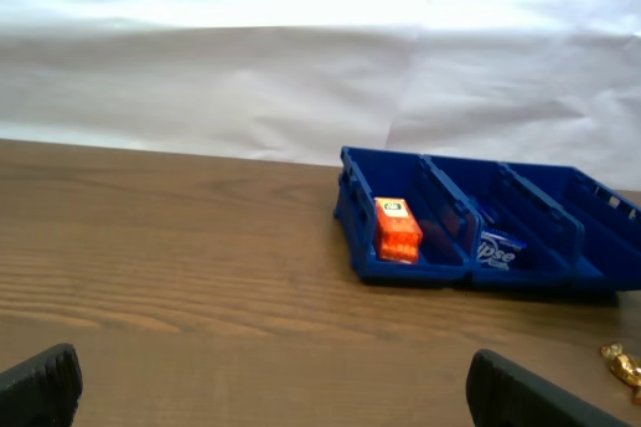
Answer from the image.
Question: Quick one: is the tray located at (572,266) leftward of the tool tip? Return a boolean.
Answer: false

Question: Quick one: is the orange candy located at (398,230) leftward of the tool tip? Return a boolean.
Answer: false

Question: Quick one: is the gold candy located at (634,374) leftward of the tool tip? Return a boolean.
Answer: false

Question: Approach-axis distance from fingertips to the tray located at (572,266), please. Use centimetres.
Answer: roughly 26.5 centimetres

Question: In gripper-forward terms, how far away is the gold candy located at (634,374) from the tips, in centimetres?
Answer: roughly 17.8 centimetres

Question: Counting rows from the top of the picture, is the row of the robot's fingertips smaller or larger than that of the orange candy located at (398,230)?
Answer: larger

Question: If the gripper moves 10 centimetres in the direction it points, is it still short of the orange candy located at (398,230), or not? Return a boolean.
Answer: true

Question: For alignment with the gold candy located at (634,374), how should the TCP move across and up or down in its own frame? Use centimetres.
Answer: right 28.2 centimetres and down 17.3 centimetres

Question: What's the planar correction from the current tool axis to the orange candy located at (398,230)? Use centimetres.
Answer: right 11.5 centimetres and down 11.1 centimetres

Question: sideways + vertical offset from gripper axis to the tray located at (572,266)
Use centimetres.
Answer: right 27.2 centimetres and down 12.9 centimetres

